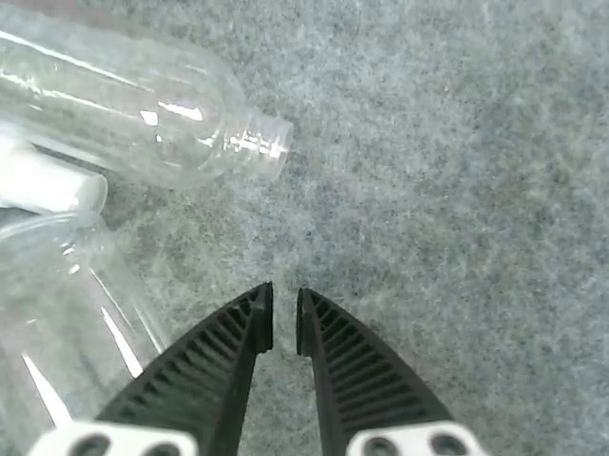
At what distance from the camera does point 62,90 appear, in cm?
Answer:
15.1 cm.
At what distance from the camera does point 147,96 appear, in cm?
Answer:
15.1 cm.
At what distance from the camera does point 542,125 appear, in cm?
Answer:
15.4 cm.
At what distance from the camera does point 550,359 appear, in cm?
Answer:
14.6 cm.
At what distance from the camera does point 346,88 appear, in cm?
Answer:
15.4 cm.
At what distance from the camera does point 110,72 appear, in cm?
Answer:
15.2 cm.
